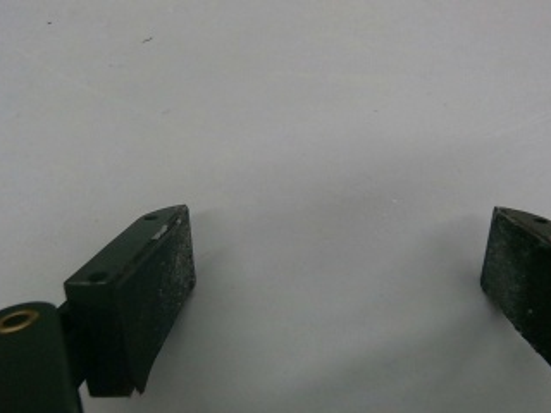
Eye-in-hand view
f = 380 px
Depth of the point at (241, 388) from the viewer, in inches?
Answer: 3.8 in
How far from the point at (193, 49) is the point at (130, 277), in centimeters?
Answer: 11.4 cm
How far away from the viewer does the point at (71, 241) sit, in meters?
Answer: 0.118 m
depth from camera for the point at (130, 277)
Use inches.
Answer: 2.6 in
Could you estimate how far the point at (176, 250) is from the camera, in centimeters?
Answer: 8.6 cm
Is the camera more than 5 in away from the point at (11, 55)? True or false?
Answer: true
